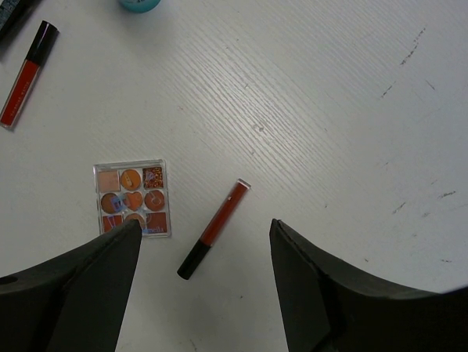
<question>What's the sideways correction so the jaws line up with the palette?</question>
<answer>Left 0.074 m</answer>
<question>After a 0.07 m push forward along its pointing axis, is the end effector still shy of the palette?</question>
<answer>Yes</answer>
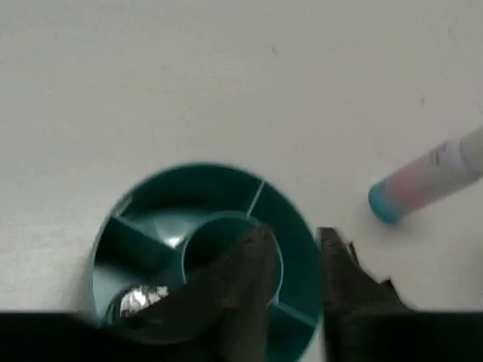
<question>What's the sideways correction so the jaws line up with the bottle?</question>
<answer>Right 0.128 m</answer>
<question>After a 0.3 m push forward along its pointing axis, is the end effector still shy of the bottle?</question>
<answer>No</answer>
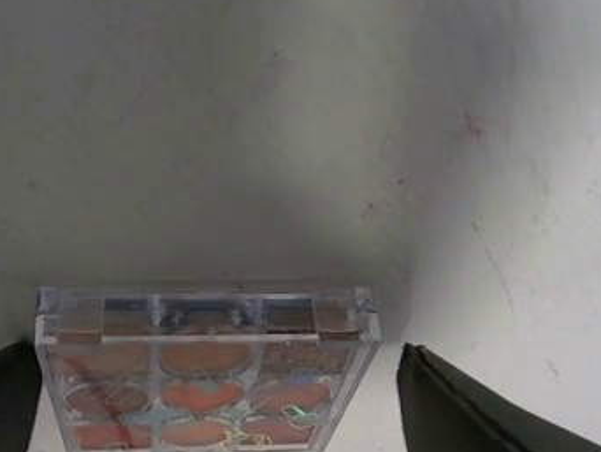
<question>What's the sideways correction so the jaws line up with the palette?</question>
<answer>Left 0.010 m</answer>
